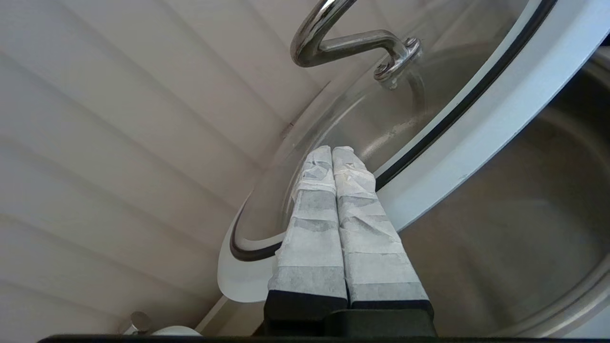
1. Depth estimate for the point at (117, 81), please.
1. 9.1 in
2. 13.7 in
2
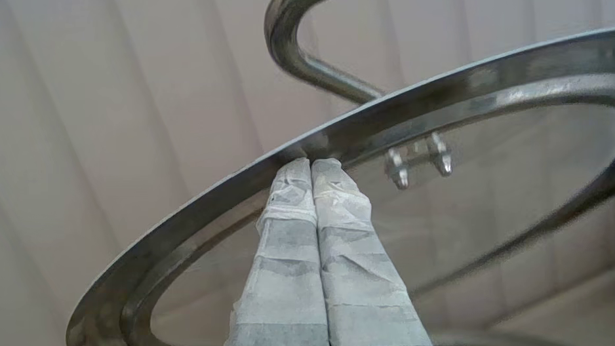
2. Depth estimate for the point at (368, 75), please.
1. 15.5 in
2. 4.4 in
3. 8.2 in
1
